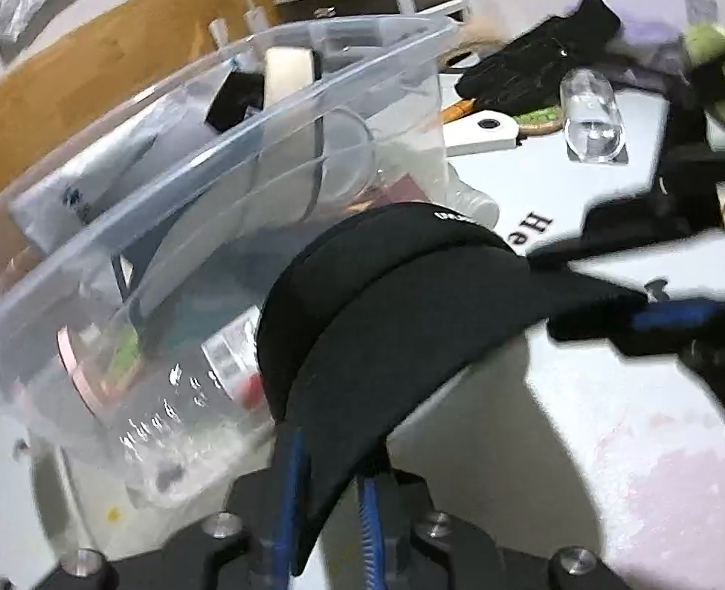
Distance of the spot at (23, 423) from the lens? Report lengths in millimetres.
190 millimetres.

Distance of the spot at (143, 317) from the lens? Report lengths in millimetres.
219 millimetres.

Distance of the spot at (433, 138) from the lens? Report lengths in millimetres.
309 millimetres.

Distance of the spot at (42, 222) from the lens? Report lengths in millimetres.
324 millimetres.

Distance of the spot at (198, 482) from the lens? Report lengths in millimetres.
307 millimetres.

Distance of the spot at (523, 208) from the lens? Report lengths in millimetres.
435 millimetres.

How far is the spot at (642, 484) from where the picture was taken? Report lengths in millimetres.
227 millimetres.

